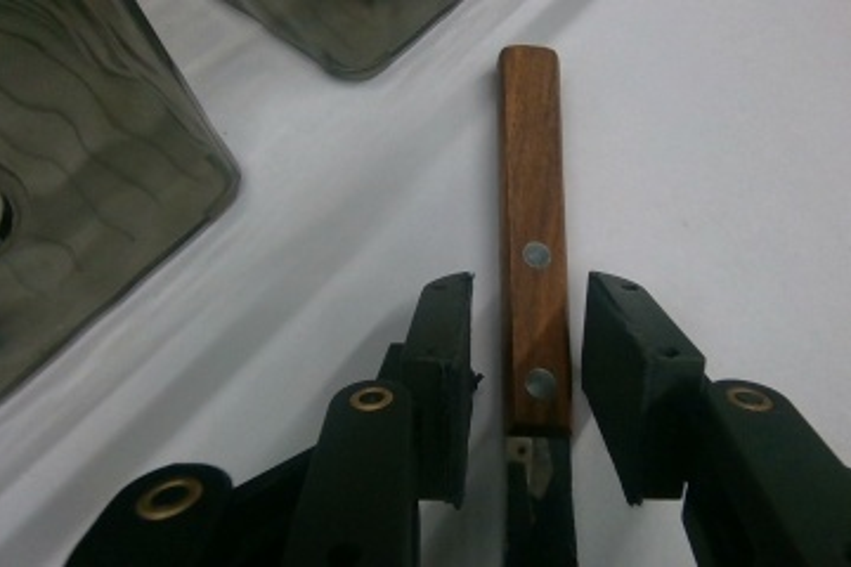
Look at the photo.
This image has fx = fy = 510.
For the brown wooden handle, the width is 1 centimeter.
